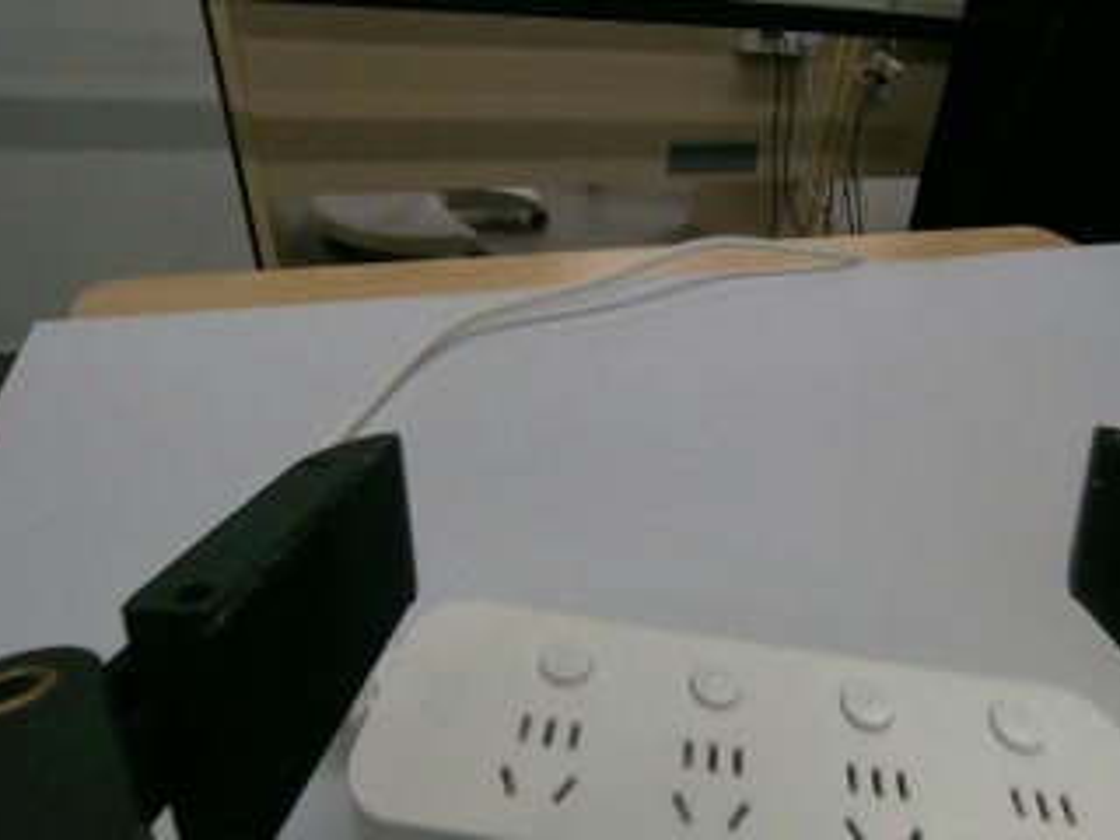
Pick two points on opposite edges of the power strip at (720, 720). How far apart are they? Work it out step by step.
Real size ~ 20.1 cm
Edges: (369, 720), (1107, 720)
Size in the image = 1107 - 369 = 738 px
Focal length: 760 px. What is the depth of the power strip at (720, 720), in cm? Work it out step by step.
Depth = focal length * real size / size in the image = 760 * 20.1 / 738 = 20.7 cm
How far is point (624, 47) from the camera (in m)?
1.392
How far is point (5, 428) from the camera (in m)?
0.312
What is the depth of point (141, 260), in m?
1.236
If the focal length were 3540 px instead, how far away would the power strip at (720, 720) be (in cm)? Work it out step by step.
Depth = focal length * real size / size in the image = 3540 * 20.1 / 738 = 96.4 cm
